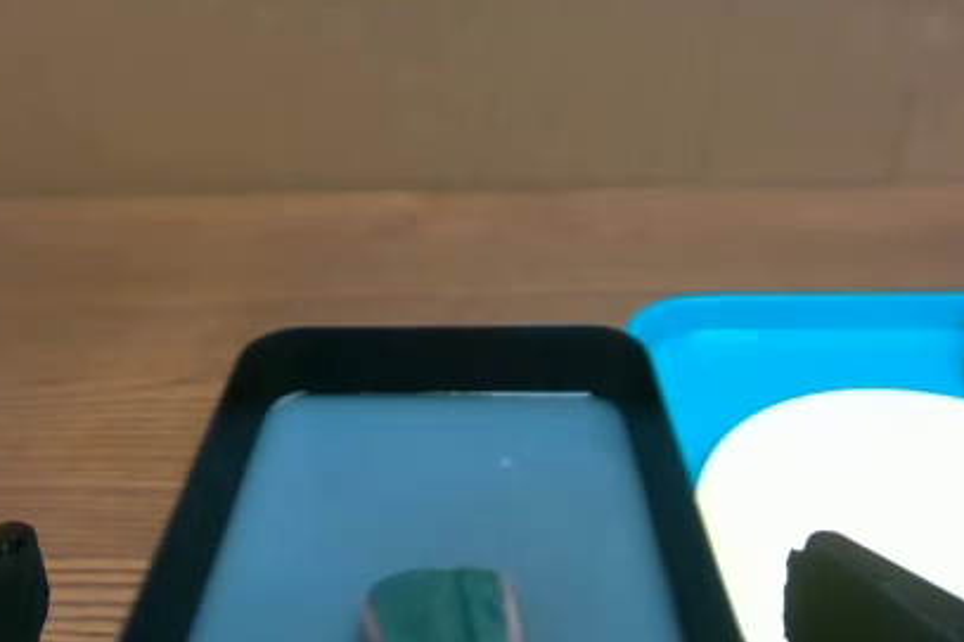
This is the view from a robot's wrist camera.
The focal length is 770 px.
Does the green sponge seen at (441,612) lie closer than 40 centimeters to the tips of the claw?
yes
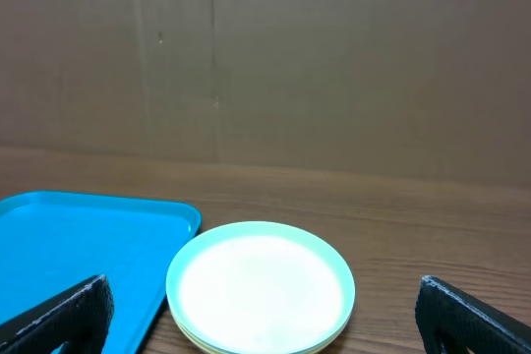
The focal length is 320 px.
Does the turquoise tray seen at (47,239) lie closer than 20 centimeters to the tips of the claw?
no
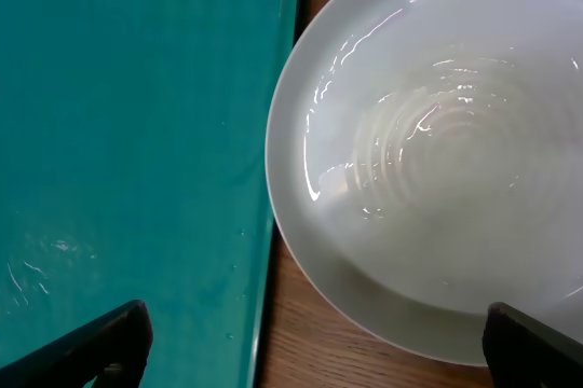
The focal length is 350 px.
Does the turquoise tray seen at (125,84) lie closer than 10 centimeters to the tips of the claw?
no
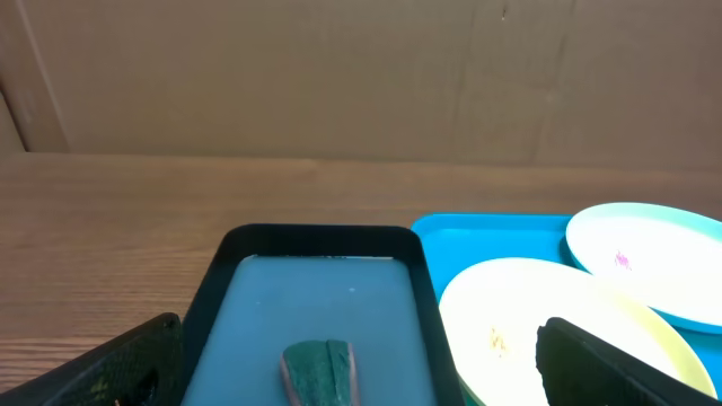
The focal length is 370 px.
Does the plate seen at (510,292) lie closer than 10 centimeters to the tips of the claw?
no
